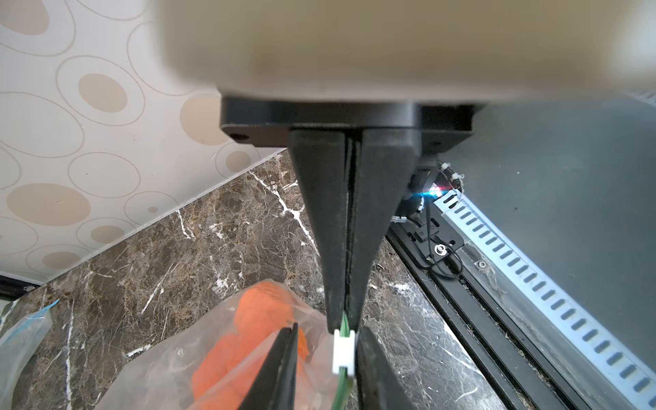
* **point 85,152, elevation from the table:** 14.2 centimetres
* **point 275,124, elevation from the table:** 28.5 centimetres
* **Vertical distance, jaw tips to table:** 22.5 centimetres
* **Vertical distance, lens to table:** 33.0 centimetres
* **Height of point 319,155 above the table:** 27.6 centimetres
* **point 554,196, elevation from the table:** 0.0 centimetres
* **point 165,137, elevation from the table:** 10.2 centimetres
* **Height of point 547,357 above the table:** 0.0 centimetres
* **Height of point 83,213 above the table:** 4.8 centimetres
